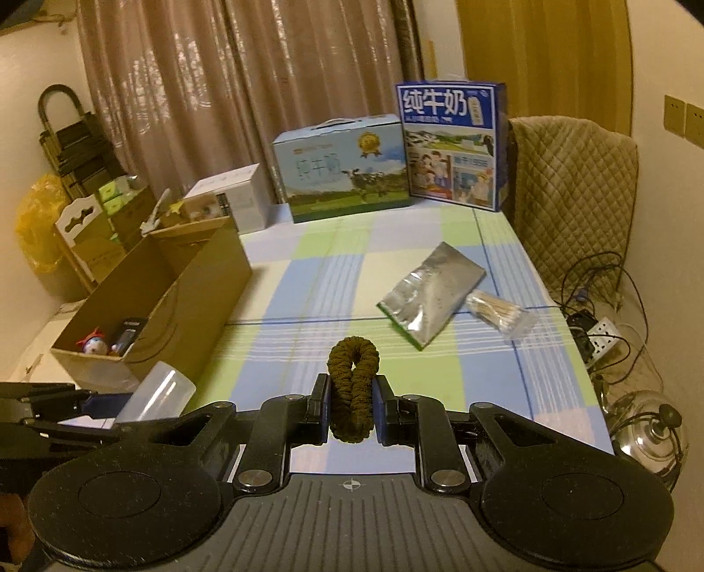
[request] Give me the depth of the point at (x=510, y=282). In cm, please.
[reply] 47.8 centimeters.
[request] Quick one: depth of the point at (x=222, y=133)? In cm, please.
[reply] 147.3 centimeters.
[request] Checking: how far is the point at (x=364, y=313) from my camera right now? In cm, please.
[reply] 48.3 centimeters.
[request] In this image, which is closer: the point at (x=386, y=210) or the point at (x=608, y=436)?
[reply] The point at (x=608, y=436).
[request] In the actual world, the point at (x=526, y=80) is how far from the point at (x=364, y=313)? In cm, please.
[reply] 66.8 centimeters.
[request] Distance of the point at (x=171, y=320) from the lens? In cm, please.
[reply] 37.8 centimeters.
